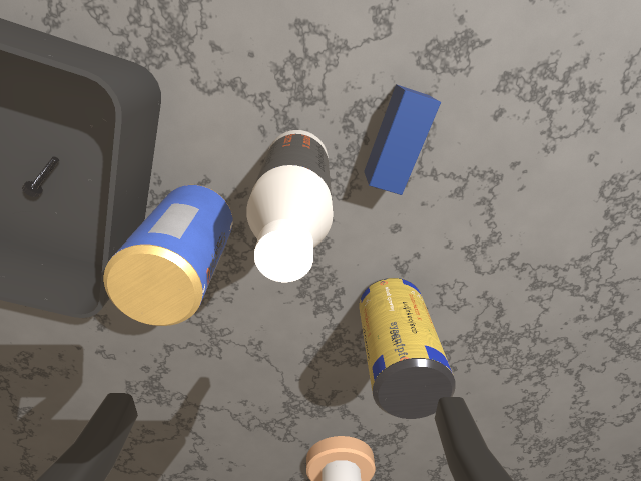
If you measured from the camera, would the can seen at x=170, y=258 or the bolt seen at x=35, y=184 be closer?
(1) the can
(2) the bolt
(1)
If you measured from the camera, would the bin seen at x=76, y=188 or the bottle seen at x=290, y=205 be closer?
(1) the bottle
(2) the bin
(1)
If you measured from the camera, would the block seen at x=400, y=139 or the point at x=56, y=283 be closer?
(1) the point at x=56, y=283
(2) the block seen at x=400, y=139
(2)
